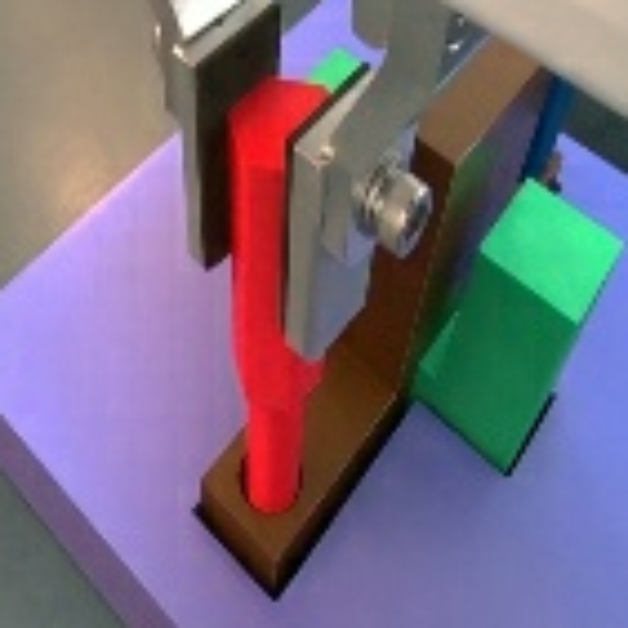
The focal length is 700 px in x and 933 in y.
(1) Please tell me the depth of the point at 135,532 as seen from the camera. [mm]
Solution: Roughly 201 mm from the viewpoint.
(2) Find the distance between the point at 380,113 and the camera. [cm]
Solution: Its depth is about 12 cm.
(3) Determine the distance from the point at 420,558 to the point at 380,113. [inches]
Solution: It's about 5 in.
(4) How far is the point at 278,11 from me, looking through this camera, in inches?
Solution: I'd estimate 6 in.
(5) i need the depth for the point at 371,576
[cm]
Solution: I'd estimate 20 cm.
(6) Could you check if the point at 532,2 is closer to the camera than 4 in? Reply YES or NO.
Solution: YES
